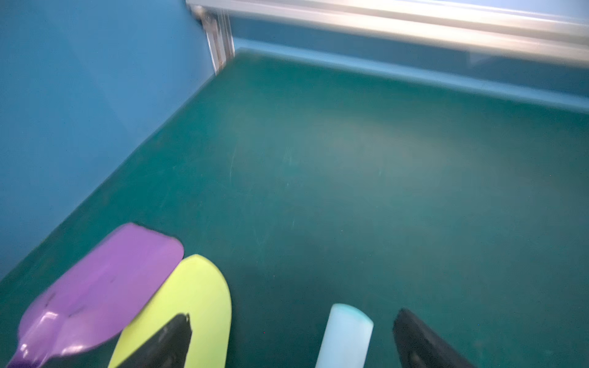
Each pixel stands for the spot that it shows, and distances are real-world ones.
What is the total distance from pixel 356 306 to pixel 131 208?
21.5 cm

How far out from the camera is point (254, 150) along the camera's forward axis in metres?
0.242

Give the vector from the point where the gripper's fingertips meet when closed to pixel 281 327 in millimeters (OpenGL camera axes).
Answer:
(-5, -29, -50)

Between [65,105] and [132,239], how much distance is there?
0.155 meters

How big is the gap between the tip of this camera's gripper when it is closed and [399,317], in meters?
0.048

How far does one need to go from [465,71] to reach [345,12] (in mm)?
199

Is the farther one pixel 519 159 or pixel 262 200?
pixel 519 159

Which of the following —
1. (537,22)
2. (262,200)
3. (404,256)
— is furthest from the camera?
(537,22)

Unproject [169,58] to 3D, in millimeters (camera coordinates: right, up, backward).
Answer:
(-179, 202, -305)

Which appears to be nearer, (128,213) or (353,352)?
(353,352)

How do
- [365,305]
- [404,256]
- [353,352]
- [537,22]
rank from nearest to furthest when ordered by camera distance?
[353,352], [365,305], [404,256], [537,22]

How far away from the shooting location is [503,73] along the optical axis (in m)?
0.293

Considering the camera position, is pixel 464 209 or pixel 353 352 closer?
pixel 353 352

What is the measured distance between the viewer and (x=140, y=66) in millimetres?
271

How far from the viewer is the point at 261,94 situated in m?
0.306

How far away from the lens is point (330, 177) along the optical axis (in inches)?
8.73

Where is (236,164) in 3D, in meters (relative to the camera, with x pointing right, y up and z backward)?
(-0.059, 0.041, -0.229)

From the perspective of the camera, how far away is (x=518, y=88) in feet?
0.987

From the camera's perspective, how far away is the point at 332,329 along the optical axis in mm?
140

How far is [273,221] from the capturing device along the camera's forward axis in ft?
0.626

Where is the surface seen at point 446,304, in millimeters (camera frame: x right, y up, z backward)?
(119, -70, -156)

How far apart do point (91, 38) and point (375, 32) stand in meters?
0.327

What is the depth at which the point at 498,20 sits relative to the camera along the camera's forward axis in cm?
23.5

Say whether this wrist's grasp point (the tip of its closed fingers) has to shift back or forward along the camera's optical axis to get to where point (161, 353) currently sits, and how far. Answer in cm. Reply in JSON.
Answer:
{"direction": "back", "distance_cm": 2.1}

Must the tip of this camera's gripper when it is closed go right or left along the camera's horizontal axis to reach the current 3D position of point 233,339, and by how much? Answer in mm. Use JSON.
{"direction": "left", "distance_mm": 37}

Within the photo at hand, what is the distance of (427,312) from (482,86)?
348 millimetres

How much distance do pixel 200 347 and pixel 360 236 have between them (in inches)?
5.68
